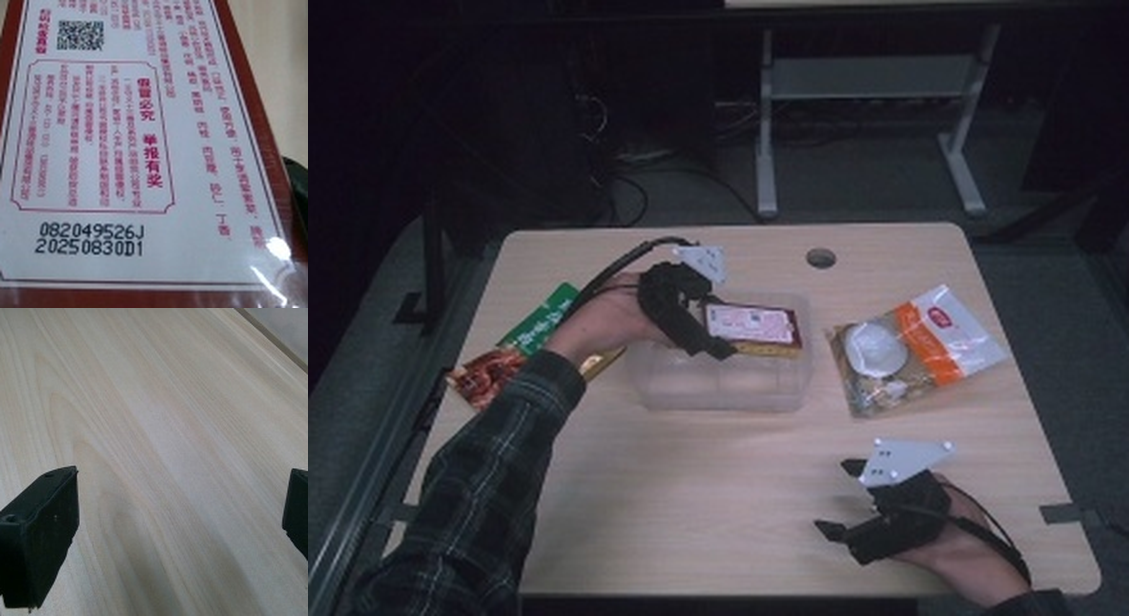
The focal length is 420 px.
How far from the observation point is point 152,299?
6.2 cm

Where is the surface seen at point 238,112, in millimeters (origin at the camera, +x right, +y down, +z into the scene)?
(16, -8, 83)

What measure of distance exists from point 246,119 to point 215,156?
0.011 meters

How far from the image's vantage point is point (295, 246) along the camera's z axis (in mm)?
71

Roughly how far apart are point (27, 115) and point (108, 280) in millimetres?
33

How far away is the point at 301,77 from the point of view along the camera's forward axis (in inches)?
10.43

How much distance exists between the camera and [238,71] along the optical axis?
89 millimetres

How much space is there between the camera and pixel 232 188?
0.074 m

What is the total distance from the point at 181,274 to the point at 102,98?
0.036 m

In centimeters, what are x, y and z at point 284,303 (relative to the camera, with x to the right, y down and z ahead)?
(1.9, 2.2, 6.5)

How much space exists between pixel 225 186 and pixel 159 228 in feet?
0.046

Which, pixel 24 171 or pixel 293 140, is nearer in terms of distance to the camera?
pixel 24 171

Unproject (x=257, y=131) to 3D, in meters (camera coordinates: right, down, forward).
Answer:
(0.019, -0.004, 0.081)

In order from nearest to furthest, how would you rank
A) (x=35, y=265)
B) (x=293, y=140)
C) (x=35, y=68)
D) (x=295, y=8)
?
(x=35, y=265) → (x=35, y=68) → (x=293, y=140) → (x=295, y=8)

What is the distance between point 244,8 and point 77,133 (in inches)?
9.08

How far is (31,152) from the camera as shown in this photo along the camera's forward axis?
71mm

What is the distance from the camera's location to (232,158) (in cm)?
7.7

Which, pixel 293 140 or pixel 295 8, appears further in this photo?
pixel 295 8

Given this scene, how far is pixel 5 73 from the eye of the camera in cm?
8.0

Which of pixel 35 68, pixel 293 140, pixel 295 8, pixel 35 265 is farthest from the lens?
pixel 295 8

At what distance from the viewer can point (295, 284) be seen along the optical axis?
0.067 metres

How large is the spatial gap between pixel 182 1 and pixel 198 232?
0.192ft

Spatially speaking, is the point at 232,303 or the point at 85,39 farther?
the point at 85,39
